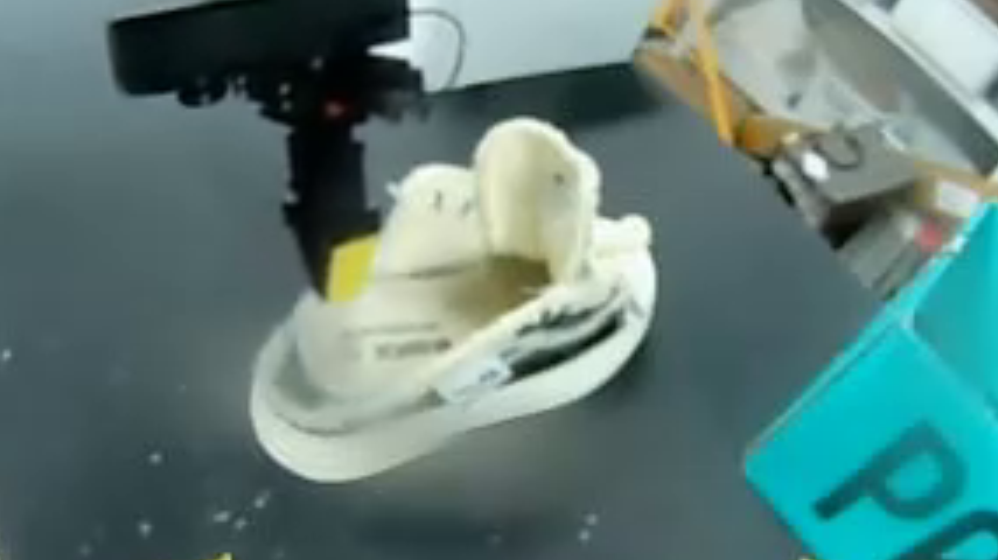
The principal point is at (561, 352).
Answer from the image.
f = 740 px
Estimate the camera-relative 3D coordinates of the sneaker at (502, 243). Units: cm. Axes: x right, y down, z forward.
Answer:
(-1.3, -4.1, 39.9)
